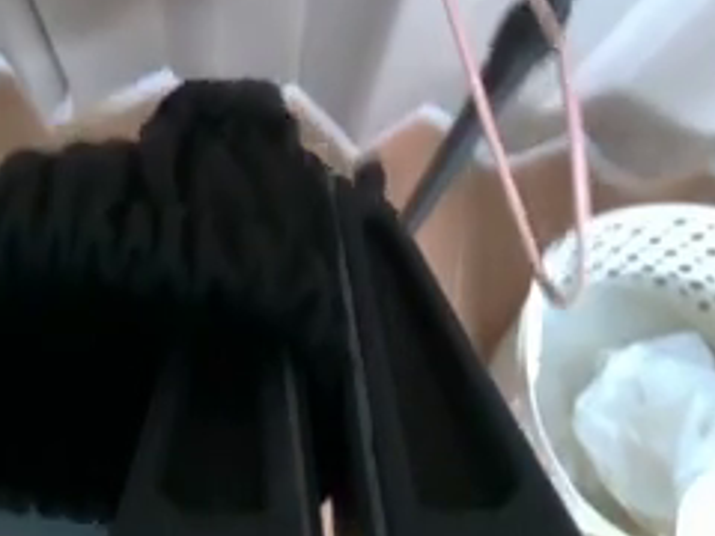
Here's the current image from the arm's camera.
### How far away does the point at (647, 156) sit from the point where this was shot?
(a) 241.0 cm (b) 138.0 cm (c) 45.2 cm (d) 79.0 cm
b

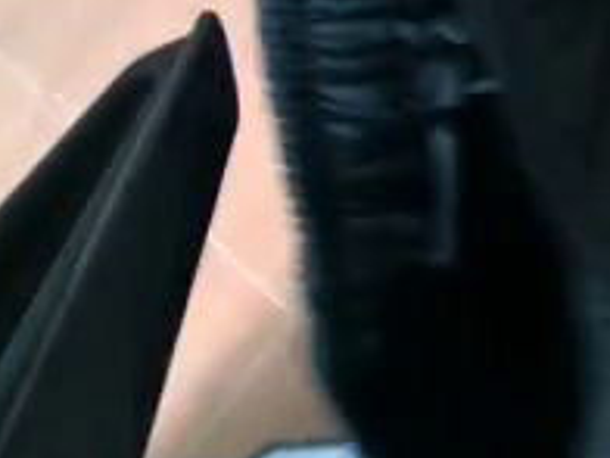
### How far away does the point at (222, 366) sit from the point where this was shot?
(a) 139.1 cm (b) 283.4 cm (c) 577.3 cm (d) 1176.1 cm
a

